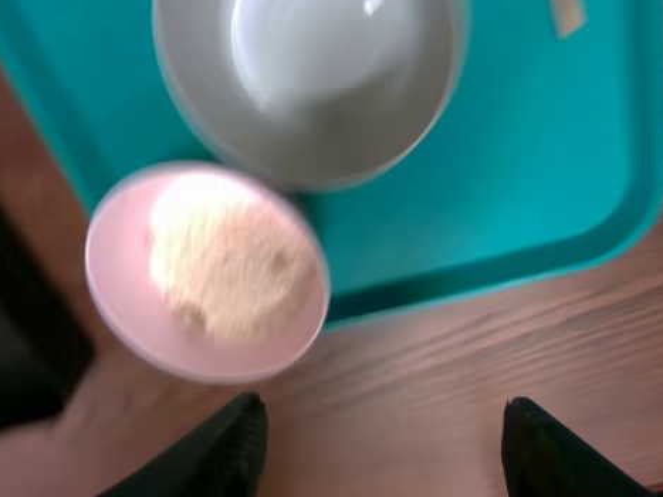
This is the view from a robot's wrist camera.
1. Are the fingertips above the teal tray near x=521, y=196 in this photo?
no
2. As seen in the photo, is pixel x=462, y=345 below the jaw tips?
no
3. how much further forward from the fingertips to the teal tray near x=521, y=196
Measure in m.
0.174 metres
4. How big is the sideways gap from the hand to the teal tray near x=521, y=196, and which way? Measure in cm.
right 7.6 centimetres
